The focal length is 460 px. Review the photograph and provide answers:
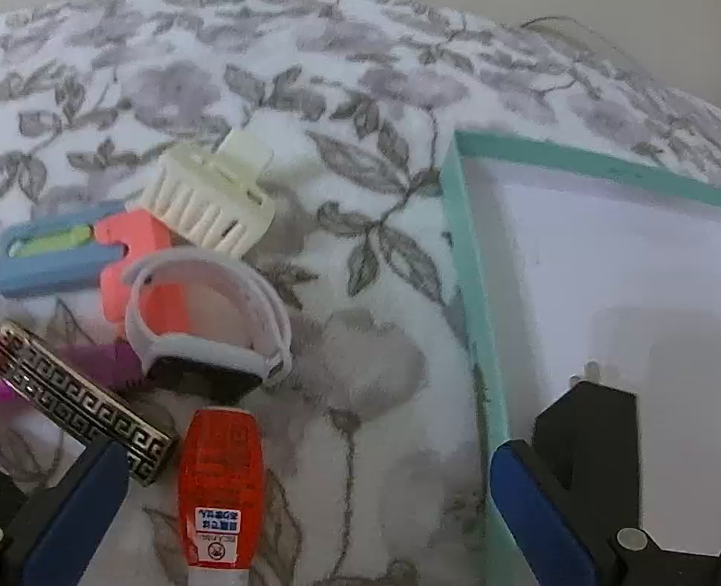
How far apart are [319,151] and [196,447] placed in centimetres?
16.3

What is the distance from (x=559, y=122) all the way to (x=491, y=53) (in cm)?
9.0

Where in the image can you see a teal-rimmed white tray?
[476, 321]

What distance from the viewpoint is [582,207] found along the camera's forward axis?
0.765ft

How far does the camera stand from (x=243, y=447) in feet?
0.44

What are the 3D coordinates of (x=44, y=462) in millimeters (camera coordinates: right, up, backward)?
(-118, -64, -134)

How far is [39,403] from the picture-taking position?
127 mm

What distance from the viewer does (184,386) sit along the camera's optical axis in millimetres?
142

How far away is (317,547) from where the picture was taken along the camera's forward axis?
136 mm

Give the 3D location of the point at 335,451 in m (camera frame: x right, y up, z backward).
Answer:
(-0.008, -0.056, -0.155)

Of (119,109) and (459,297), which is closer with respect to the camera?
(459,297)

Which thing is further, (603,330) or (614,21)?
(614,21)

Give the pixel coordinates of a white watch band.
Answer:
(209, 321)

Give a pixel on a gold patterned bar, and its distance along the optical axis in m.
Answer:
(82, 399), 0.131 m

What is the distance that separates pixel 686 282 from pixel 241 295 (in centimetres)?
24.2

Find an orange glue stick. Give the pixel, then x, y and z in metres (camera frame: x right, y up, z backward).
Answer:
(216,492), at (-0.043, -0.061, -0.125)

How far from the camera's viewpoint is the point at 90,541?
0.08 m

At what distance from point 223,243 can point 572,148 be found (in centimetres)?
18.3

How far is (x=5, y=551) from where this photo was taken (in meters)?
0.05

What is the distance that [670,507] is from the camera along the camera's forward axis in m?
0.15

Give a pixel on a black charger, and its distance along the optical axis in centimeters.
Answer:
[595, 425], 12.7 centimeters

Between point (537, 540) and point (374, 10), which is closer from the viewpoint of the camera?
point (537, 540)
